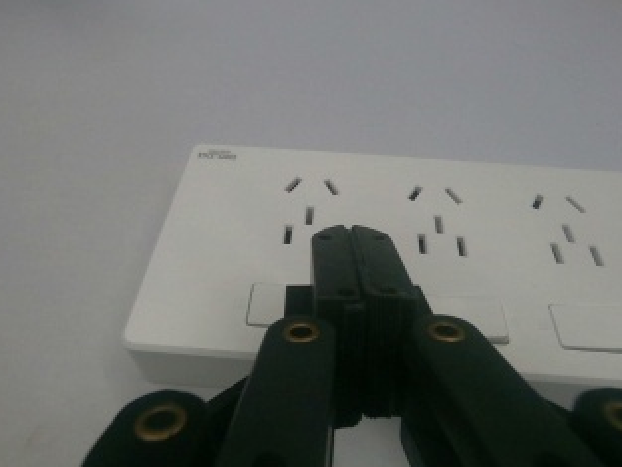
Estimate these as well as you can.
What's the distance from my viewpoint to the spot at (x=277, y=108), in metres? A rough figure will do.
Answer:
about 0.23 m
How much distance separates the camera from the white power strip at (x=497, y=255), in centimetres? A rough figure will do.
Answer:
about 14 cm
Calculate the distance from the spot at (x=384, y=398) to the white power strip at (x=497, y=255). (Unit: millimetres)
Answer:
about 83 mm
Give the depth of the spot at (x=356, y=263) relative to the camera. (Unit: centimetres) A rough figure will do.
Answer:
about 9 cm
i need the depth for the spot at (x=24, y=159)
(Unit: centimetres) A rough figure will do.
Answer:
about 19 cm
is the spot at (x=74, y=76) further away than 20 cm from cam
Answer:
yes
